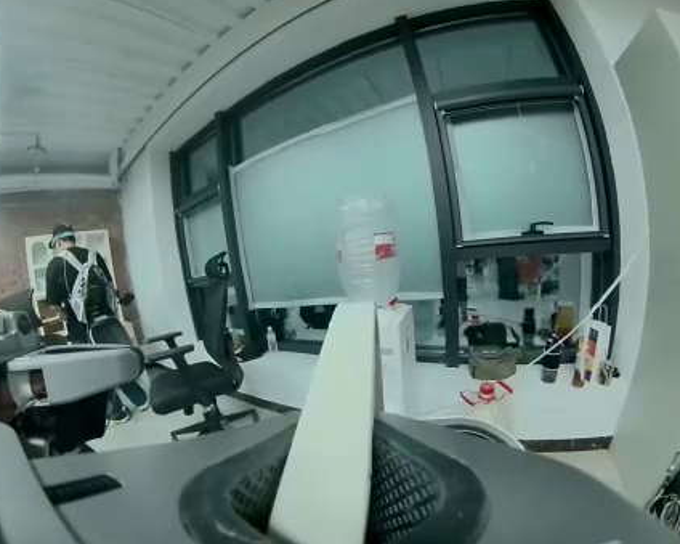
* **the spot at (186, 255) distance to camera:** 2.4 metres
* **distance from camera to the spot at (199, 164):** 2.3 metres
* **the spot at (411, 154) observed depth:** 1.4 metres
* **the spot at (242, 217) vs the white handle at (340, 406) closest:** the white handle at (340, 406)
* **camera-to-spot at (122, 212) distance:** 2.7 metres
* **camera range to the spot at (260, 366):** 1.7 metres
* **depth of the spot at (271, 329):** 1.9 metres
